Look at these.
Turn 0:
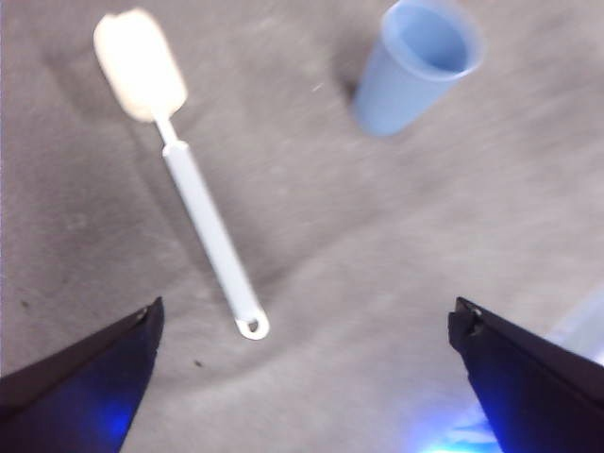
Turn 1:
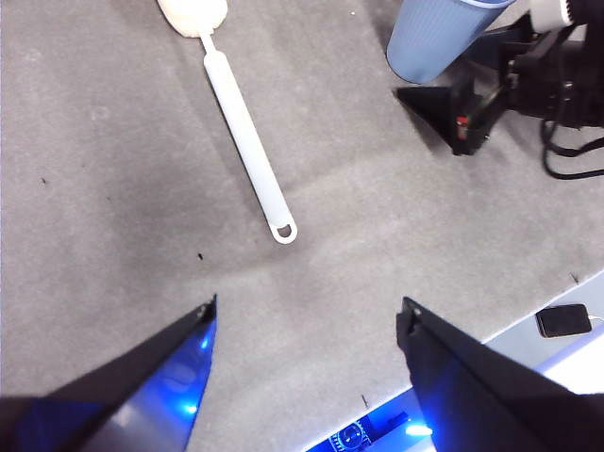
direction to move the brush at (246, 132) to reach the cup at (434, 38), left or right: right
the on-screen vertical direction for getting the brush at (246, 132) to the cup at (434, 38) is up
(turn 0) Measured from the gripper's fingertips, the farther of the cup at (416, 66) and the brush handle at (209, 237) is the cup.
